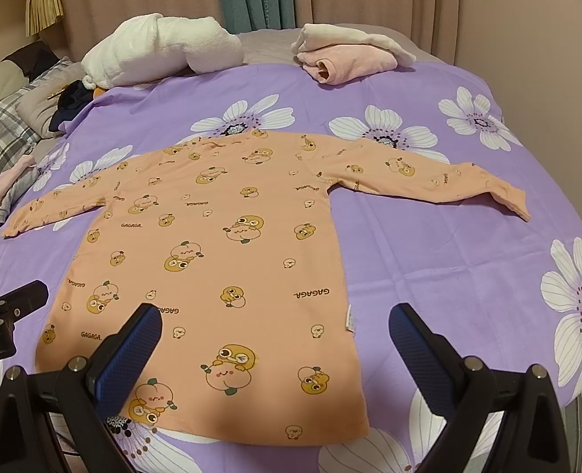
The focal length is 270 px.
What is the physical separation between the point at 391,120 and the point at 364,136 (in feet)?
0.320

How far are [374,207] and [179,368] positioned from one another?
29.2cm

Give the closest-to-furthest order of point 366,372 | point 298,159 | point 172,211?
1. point 366,372
2. point 172,211
3. point 298,159

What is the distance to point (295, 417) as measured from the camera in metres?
0.183

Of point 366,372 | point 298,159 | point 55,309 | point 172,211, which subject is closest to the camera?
point 366,372

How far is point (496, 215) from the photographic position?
0.314 m

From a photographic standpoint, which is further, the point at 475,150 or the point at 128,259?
the point at 475,150

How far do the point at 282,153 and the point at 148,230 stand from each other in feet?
0.788

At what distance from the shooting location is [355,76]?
1.755 feet

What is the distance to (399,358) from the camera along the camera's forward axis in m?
0.213

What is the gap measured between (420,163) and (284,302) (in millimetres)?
315

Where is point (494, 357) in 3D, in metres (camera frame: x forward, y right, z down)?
(0.195, 0.206, 0.123)

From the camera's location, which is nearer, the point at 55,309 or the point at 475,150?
the point at 55,309

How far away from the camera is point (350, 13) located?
0.990 m

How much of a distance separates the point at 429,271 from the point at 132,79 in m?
0.808

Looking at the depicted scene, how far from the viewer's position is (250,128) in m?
0.503

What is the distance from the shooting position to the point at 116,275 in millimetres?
282

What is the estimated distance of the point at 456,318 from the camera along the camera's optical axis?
0.231m

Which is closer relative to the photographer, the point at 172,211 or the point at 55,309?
the point at 55,309

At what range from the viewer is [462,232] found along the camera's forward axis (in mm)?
302

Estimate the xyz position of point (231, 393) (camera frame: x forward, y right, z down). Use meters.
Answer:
(0.198, -0.049, 0.133)

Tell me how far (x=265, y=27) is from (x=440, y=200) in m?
1.282

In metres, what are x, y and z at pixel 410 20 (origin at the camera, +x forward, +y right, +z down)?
(0.971, 0.643, -1.109)
